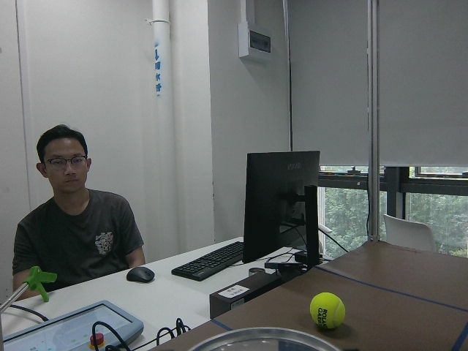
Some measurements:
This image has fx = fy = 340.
Ranking the monitor at x=280, y=177 and the ball by distance from the camera, which comes out farther? Tell me briefly.

I'd go with the monitor.

